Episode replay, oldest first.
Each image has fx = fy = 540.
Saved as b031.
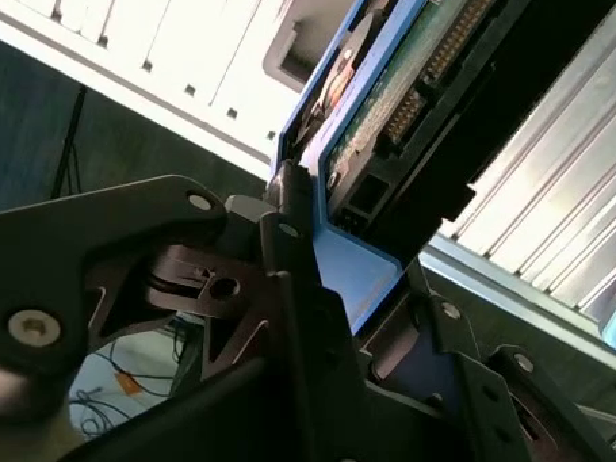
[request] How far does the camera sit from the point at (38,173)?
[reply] 138.1 cm
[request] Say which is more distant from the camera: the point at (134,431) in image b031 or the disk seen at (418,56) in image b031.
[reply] the disk seen at (418,56) in image b031
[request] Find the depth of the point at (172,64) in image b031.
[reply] 45.3 cm
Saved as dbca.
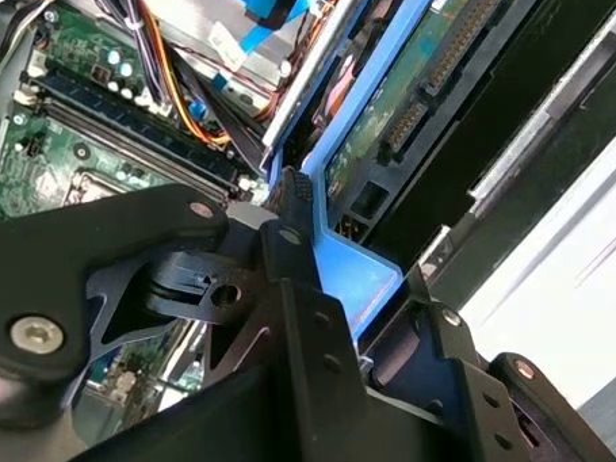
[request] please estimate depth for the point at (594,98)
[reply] 18.3 cm
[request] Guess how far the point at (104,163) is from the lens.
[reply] 36.7 cm
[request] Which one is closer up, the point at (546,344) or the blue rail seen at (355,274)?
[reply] the blue rail seen at (355,274)
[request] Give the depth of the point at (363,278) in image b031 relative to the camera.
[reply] 13.6 cm
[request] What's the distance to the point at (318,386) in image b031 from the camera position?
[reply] 7.8 cm
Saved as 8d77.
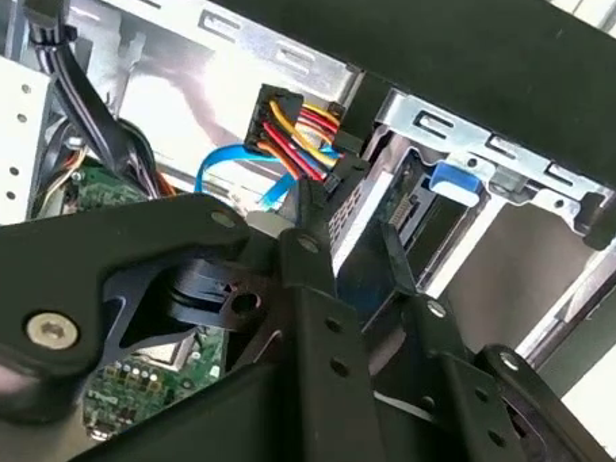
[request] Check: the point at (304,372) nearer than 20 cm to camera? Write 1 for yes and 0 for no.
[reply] 1
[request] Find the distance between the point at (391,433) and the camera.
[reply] 8.5 cm
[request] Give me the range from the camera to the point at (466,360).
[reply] 11.4 cm
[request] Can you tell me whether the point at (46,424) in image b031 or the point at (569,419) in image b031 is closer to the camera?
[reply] the point at (46,424) in image b031
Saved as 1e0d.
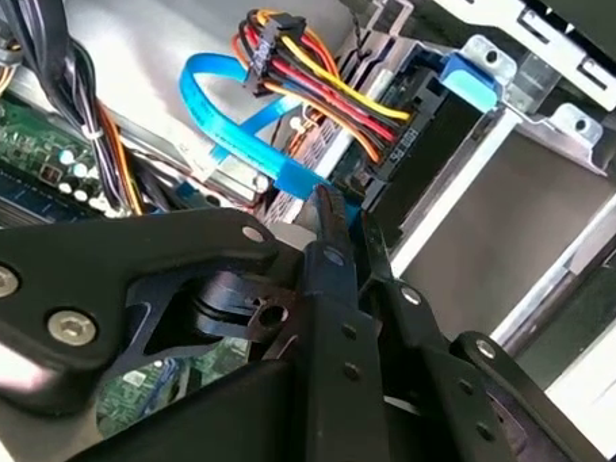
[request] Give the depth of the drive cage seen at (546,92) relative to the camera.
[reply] 16.2 cm
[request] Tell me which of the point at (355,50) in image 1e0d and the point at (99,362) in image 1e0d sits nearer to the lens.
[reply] the point at (99,362) in image 1e0d
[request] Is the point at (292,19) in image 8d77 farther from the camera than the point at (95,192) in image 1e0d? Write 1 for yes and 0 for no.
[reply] 0
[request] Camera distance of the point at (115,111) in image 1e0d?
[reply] 31.0 cm
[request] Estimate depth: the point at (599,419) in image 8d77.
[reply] 46.1 cm
